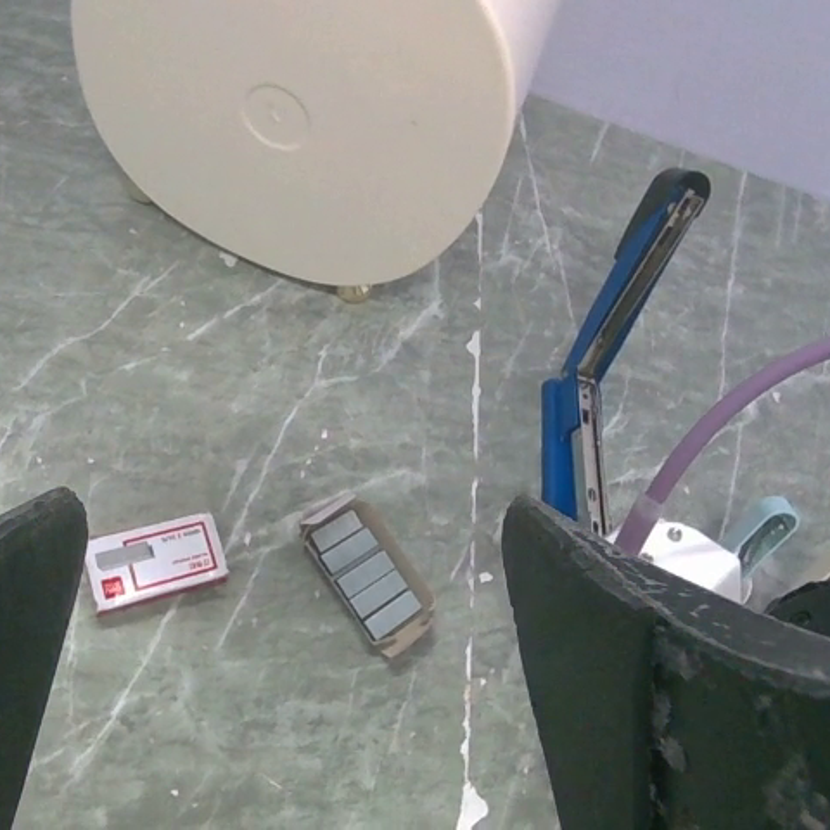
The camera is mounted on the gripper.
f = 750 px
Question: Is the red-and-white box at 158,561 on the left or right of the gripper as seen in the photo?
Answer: Left for the red-and-white box at 158,561.

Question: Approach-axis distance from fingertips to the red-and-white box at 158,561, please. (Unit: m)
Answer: Close to 0.103 m.

